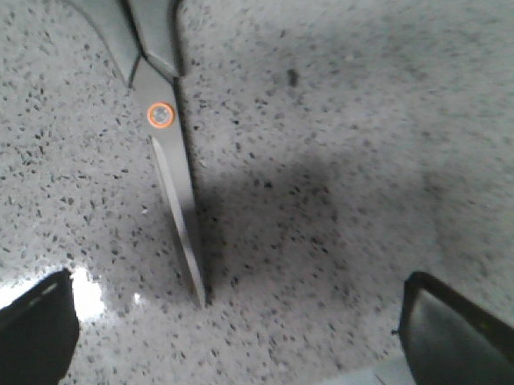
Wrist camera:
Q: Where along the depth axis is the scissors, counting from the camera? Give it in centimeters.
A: 18
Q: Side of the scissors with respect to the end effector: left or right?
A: left
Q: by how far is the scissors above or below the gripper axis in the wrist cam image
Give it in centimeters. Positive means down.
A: -7
